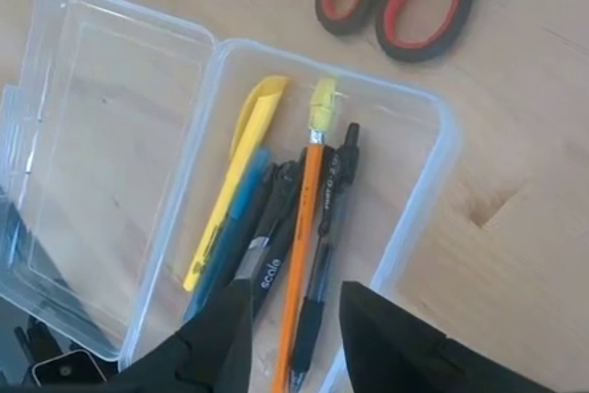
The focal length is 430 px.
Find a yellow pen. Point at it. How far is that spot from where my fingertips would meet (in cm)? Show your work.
Where the fingertips would meet: pixel (299, 311), depth ≈ 10.9 cm
Yellow pen: pixel (262, 99), depth ≈ 22.7 cm
Forward = object depth - fingertip depth = 22.7 - 10.9 = 11.8 cm
Right of the fingertips ≈ -0.8 cm
Down from the fingertips ≈ -9.2 cm
Total distance = √(forward² + right² + down²) = √(11.8² + (-0.8)² + (-9.2)²) = 15.0 cm
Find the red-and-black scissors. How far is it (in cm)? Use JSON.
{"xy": [344, 21], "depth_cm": 20.6}
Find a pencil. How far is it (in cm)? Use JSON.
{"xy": [324, 93], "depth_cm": 19.5}
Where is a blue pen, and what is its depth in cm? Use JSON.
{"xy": [260, 163], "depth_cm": 23.1}
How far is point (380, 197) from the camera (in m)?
0.21
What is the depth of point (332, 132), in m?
0.22
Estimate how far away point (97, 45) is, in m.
0.31
